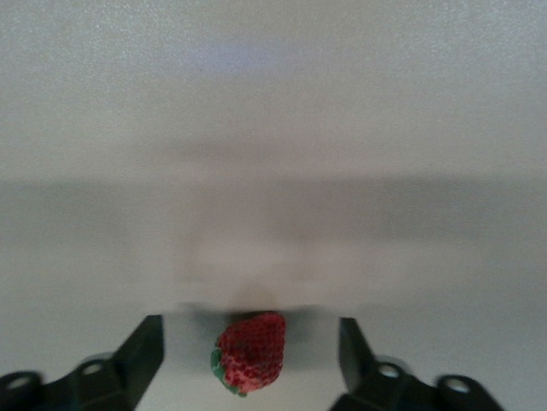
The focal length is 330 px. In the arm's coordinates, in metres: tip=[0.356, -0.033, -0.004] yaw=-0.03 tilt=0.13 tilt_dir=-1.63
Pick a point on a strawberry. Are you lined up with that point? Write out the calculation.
Strawberry: pixel (248, 354)
Spot straight below the gripper: (253, 327)
Gap right in the picture ≈ -0.002 m
Gap up in the picture ≈ -0.004 m
Picture right, in the arm's axes = (cos(yaw), sin(yaw)) = (cos(-0.03), sin(-0.03)) = (1.000, -0.030)
Picture up, in the arm's axes = (-sin(yaw), cos(yaw)) = (0.030, 1.000)
Move = gap right * picture right + gap up * picture up = -0.002 * (1.000, -0.030) + (-0.004) * (0.030, 1.000) = (-0.002, -0.004) m
New position = tip + move = (0.356, -0.033) + (-0.002, -0.004) = (0.354, -0.037) m
Distance to move = sqrt((-0.002)^2 + (-0.004)^2) = 0.004 m
Lined up (within 0.02 m)? 0.004 < 0.02, so yes
